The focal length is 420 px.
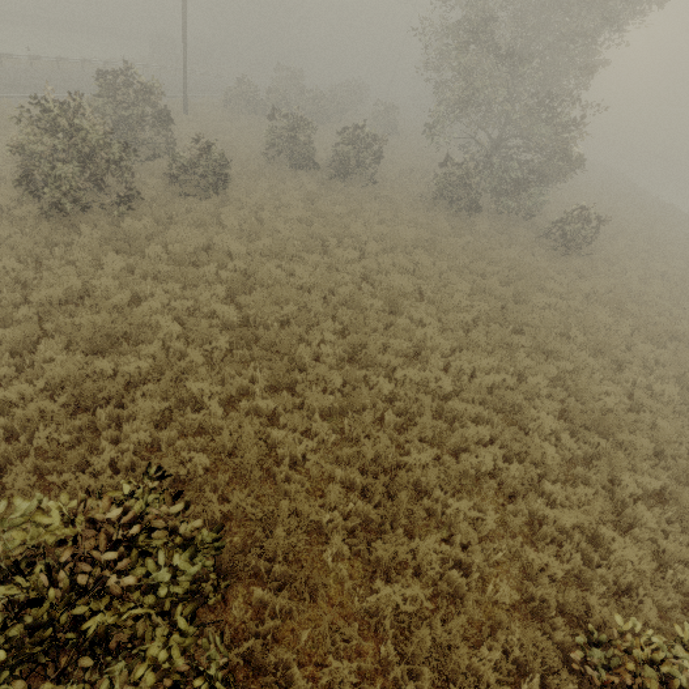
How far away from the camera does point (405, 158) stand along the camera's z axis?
29932mm

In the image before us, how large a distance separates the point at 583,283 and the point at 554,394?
27.2 ft

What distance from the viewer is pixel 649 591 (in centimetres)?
622

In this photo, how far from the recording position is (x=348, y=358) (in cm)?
1012

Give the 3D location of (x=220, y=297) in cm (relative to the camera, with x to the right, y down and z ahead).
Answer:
(-307, -118, 1057)

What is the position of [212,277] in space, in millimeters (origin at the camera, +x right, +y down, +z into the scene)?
(-3544, -1811, 11471)

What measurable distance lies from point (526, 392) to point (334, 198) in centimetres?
1253

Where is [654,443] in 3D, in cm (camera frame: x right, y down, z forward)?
(703, 224, 916)

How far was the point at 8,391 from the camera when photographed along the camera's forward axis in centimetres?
698

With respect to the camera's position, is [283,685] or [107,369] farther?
[107,369]

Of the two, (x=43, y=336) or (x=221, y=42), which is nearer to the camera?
(x=43, y=336)

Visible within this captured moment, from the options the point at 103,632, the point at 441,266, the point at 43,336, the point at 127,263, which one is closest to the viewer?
the point at 103,632

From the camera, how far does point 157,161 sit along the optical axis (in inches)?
690

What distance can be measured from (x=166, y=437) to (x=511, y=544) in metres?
5.90

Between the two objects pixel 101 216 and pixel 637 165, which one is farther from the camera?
pixel 637 165

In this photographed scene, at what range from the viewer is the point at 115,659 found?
324 cm

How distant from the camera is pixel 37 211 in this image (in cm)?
1224

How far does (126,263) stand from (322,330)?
559cm

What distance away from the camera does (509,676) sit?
5284mm

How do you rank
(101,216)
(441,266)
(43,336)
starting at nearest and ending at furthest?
(43,336) < (101,216) < (441,266)

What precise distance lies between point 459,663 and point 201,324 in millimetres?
7515

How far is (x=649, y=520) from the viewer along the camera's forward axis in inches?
281
